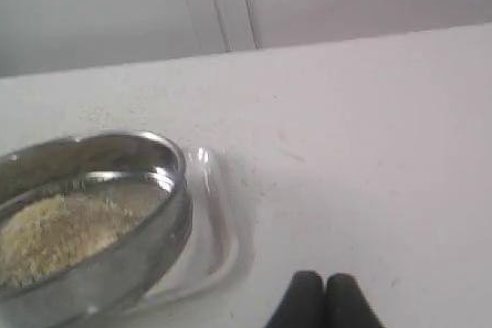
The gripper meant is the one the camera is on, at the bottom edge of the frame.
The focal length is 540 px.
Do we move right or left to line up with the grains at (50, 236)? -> left
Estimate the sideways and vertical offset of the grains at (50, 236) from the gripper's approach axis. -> left 197 millimeters, down 115 millimeters
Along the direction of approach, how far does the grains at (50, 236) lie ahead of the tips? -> 262 millimeters
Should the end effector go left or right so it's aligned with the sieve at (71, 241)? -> left
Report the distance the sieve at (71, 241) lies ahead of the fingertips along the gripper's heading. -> 260 millimeters
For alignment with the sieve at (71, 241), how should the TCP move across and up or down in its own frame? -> left 181 millimeters, down 118 millimeters
